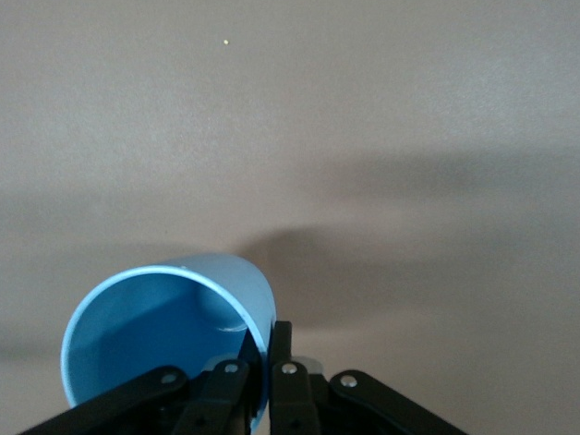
- Tell me how far into the scene the cup located at x=170, y=332 sits, measured from the camera. Give it in inches. Digits only.
= 7.5
- Point x=544, y=13 nearer to the lens than point x=177, y=373?
= no
- At what distance from the camera does point x=435, y=268 appear? Give it in inches. Digits only.
= 10.2
- Let me know the depth of point x=510, y=223. Give it in inches. Digits only.
= 9.9
- How far does point x=572, y=71 lie from the point of view of this shot? Give it in inches. Digits only.
= 9.2
- Would you say point x=166, y=25 lies more than 7 in from where the camera is?
= yes
- What depth would a depth sensor at the camera report for point x=297, y=177? Give it in inches. Digits only.
= 9.8
